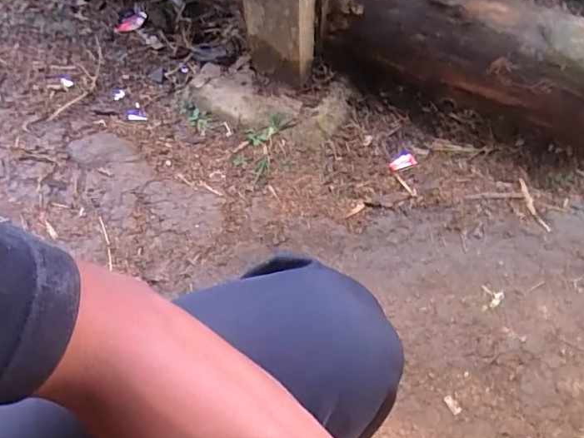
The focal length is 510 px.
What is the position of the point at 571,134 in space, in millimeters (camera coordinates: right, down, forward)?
(458, -138, 851)

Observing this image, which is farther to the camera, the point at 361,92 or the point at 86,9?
the point at 86,9

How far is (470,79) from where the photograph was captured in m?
0.885

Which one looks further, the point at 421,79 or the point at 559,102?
the point at 421,79

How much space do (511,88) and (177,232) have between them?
0.582 m

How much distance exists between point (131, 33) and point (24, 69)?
0.222m

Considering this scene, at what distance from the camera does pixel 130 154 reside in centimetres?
90.8

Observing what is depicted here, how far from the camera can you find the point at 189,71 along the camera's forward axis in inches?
40.19

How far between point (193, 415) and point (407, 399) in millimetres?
505

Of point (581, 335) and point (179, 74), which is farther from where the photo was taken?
point (179, 74)

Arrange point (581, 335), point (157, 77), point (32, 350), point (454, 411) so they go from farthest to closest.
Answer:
point (157, 77) → point (581, 335) → point (454, 411) → point (32, 350)

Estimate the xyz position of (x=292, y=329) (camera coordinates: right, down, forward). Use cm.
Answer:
(0.0, 6.4, 29.2)

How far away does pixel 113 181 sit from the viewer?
866 millimetres

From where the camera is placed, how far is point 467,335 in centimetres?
71.9

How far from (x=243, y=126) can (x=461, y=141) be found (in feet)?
1.313

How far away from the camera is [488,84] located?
870 millimetres

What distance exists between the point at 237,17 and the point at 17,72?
439 millimetres

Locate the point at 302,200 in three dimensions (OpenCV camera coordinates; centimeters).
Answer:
(1.8, -3.0, 85.5)

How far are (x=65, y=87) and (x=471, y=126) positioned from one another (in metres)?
0.773

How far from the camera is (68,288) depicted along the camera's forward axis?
216mm

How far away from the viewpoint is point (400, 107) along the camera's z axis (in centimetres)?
100.7

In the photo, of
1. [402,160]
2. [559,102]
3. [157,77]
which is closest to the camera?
[559,102]

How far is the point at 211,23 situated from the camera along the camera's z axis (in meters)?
1.136
